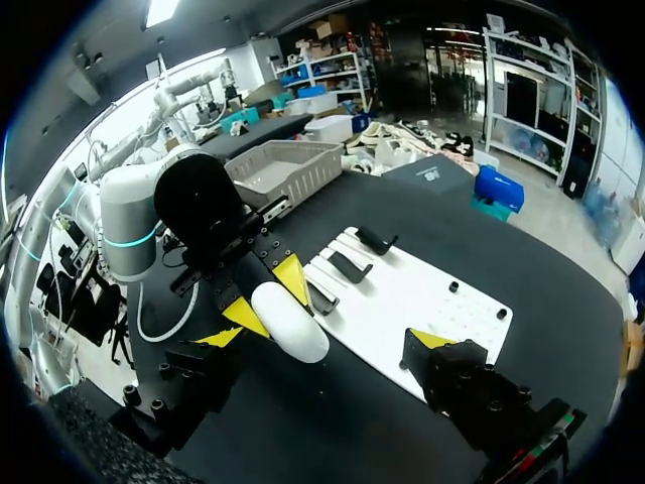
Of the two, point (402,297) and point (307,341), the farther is point (402,297).
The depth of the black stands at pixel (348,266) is 27.9 cm.
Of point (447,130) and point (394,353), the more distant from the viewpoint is point (447,130).
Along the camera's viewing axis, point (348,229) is 36.2 cm out.
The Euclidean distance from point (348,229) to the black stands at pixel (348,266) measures 10.2 cm.
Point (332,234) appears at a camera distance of 37.5 cm.
